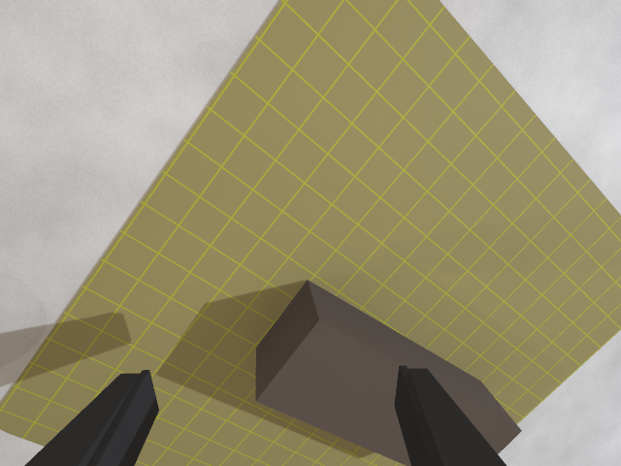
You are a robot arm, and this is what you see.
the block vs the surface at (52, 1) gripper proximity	The block.
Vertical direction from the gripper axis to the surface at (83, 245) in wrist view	Up.
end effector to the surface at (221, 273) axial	70 mm.
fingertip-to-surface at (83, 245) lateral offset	92 mm left.
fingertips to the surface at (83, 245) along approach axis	64 mm.
